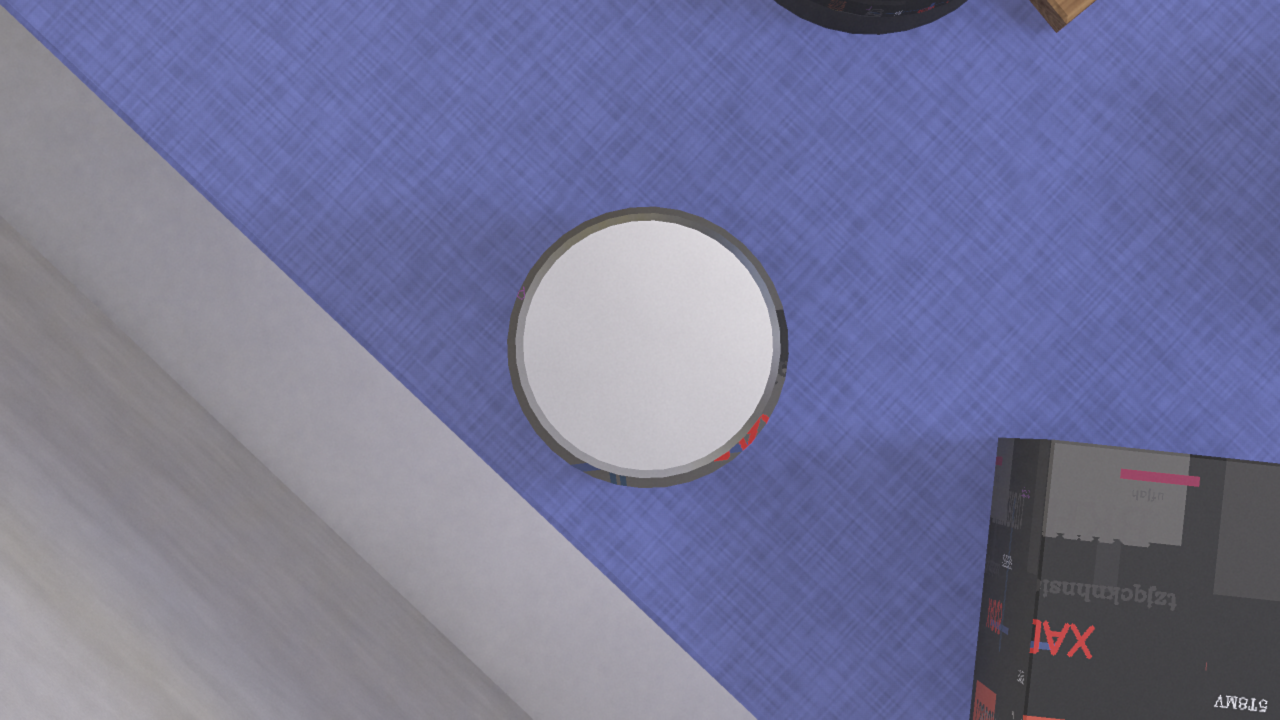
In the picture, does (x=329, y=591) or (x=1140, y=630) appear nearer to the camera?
(x=1140, y=630)

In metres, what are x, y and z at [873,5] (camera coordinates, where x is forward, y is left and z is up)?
(0.840, -0.062, 0.094)

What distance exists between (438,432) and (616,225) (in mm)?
862

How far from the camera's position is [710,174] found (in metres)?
0.90

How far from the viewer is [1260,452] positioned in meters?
0.90

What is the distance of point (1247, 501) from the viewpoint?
781mm

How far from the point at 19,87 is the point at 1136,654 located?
3.277 feet

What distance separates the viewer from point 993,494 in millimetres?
896

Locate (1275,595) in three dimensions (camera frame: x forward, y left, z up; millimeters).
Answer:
(780, -156, -58)

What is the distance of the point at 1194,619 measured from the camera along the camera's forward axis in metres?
0.78

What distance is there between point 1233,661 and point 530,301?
194mm

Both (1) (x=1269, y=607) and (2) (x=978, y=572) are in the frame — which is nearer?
(1) (x=1269, y=607)

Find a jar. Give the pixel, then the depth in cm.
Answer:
(647,347), 79.1 cm

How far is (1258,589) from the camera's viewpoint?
780 mm

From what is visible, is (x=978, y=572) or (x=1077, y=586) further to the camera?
(x=978, y=572)

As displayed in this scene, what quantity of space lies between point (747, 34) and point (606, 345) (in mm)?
148

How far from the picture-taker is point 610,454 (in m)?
0.79

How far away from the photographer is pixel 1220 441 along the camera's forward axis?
2.954 feet
